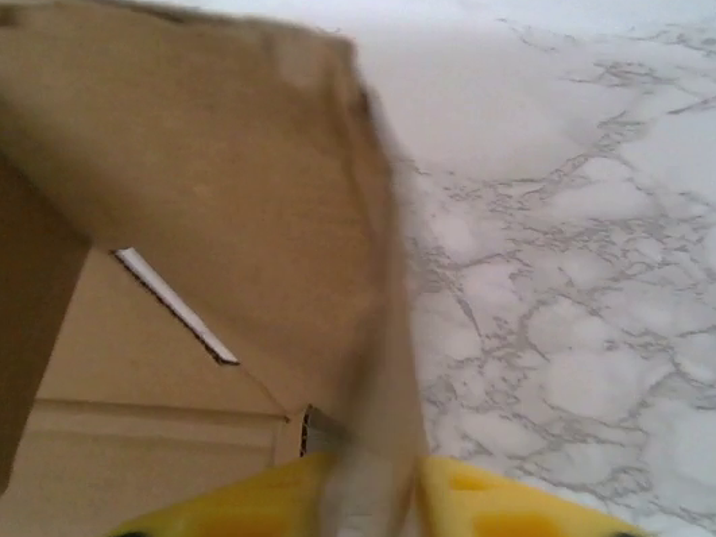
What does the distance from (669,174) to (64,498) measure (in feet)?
0.810

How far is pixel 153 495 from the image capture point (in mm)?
178

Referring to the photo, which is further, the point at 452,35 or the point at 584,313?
the point at 452,35

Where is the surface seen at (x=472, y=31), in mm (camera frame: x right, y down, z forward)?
(52, -106, 237)

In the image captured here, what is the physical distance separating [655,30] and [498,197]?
0.350ft

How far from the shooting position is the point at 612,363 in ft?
0.565

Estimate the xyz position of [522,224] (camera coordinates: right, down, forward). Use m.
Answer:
(0.062, -0.016, 0.197)

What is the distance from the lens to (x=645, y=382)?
0.168 m

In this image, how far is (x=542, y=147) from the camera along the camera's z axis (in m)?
0.208

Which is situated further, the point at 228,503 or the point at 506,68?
the point at 506,68

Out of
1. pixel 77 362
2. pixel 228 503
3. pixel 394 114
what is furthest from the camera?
pixel 394 114

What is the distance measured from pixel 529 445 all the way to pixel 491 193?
3.68 inches

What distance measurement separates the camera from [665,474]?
15.7cm

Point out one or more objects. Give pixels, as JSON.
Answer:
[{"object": "paper box", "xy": [216, 177]}]

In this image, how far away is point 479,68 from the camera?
0.229m

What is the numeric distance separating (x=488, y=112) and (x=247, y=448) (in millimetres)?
160

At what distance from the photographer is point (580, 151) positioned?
20.5 centimetres

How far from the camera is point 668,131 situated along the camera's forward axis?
0.664ft
